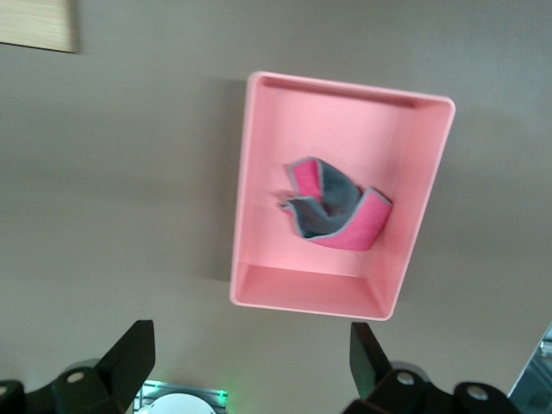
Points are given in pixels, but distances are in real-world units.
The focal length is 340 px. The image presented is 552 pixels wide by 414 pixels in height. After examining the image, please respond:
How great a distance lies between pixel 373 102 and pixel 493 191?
248mm

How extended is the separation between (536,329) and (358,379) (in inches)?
27.47

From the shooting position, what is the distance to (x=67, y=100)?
0.487 metres

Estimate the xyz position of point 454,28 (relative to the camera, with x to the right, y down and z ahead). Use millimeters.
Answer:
(239, -245, 449)

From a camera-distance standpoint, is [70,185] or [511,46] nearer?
[511,46]

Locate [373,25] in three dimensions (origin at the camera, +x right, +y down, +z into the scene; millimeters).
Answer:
(128, -248, 449)

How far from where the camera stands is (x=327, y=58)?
464 mm

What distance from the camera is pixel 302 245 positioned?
57.5 centimetres

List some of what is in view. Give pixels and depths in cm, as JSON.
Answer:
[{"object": "cloth", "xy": [332, 207], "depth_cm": 52.3}]

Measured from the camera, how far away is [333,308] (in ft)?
1.682

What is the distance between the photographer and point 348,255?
581 millimetres

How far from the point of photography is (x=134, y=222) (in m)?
0.558

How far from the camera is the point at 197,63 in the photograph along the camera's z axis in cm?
46.8

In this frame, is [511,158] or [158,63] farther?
[511,158]

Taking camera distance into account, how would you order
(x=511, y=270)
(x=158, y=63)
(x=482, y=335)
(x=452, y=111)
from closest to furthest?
1. (x=452, y=111)
2. (x=158, y=63)
3. (x=511, y=270)
4. (x=482, y=335)

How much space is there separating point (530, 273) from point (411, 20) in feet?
1.570

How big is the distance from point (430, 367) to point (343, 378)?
177 millimetres

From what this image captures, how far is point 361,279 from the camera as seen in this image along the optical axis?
59.2cm
